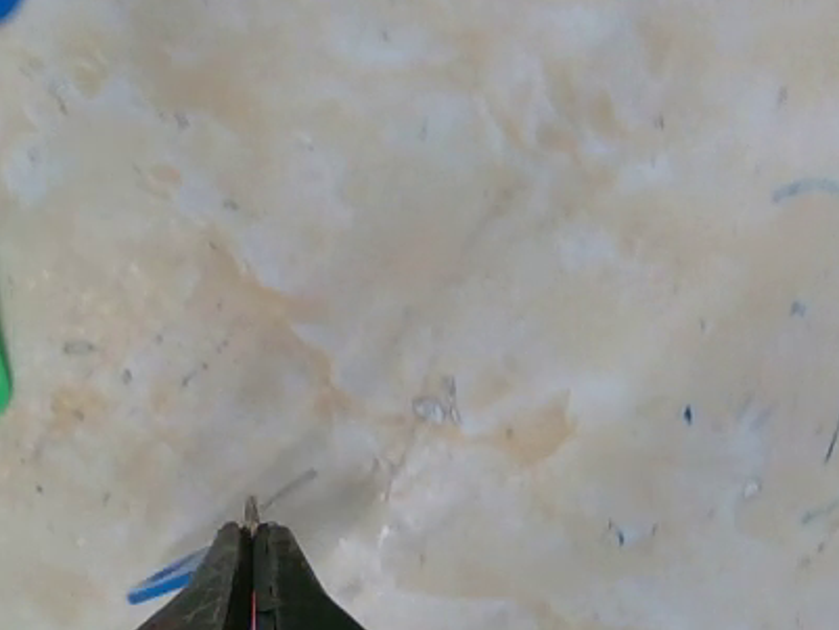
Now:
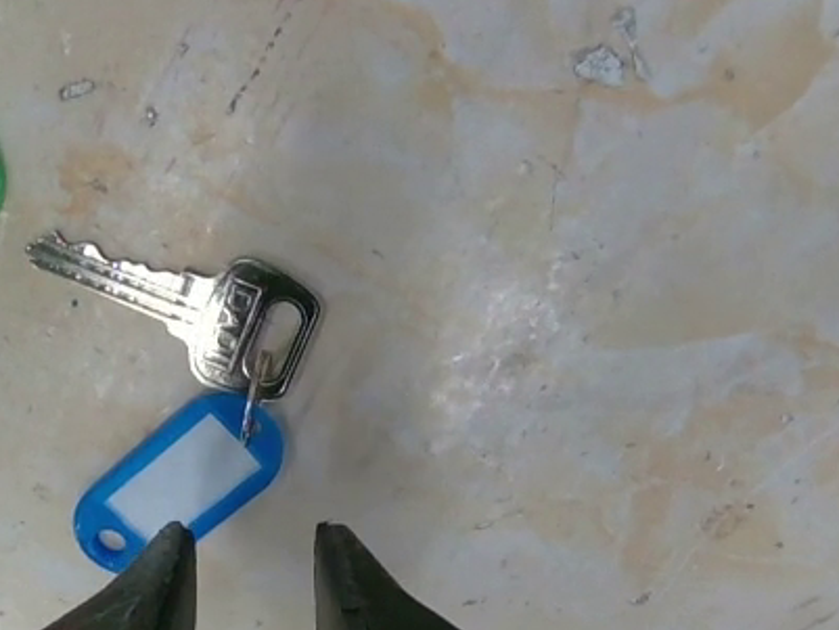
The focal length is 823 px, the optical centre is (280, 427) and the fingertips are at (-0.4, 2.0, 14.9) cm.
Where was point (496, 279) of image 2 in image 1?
[344, 532]
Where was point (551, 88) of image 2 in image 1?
[397, 417]
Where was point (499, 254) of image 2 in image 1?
[348, 516]
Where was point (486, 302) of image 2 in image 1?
[334, 546]
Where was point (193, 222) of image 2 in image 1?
[140, 452]
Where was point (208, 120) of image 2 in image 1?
[166, 388]
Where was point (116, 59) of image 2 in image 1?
[111, 335]
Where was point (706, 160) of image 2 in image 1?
[489, 481]
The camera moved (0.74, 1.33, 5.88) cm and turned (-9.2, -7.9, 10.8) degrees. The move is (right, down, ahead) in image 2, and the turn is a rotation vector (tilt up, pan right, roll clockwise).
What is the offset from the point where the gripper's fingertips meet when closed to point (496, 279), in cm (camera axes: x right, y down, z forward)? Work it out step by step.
Same point in image 1: (344, 532)
Lens distortion: small
With the camera's turn undone = (344, 532) rotated by (9.2, 7.9, -10.8) degrees = (465, 376)
Shift in y = 376 - 279 = 97 px
Pixels from centre = 376 - 427 = -51 px
Depth = (focal length * move down - pixels from centre * move ahead) / shift = (823 * 1.33 - (-51) * 5.88) / 97 = (1094.59 - (-299.88)) / 97 = 1394.47 / 97 = 14.4 cm
Right of the camera = (x - centre x) * depth / focal length = (496 - 280) * 14.4 / 823 = 3.8 cm
Down from the camera = (y - centre y) * depth / focal length = (279 - 427) * 14.4 / 823 = -2.6 cm
From the fingertips = (right, down, depth) - fingertips = (3.8, -2.6, 14.4) - (-0.4, 2.0, 14.9) = (4.2, -4.6, -0.5) cm
Would the fingertips close on that exact spot? no
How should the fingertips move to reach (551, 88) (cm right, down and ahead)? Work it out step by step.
Same point in image 1: (397, 417)
Lens distortion: small
With the camera's turn undone = (397, 417) rotated by (9.2, 7.9, -10.8) degrees = (502, 248)
Shift in y = 248 - 88 = 160 px
Pixels from centre = 248 - 427 = -179 px
Depth = (focal length * move down - pixels from centre * move ahead) / shift = (823 * 1.33 - (-179) * 5.88) / 160 = (1094.59 - (-1052.52)) / 160 = 2147.11 / 160 = 13.4 cm
Right of the camera = (x - centre x) * depth / focal length = (551 - 280) * 13.4 / 823 = 4.4 cm
Down from the camera = (y - centre y) * depth / focal length = (88 - 427) * 13.4 / 823 = -5.5 cm
From the fingertips = (right, down, depth) - fingertips = (4.4, -5.5, 13.4) - (-0.4, 2.0, 14.9) = (4.8, -7.5, -1.5) cm
Would the fingertips close on that exact spot? no
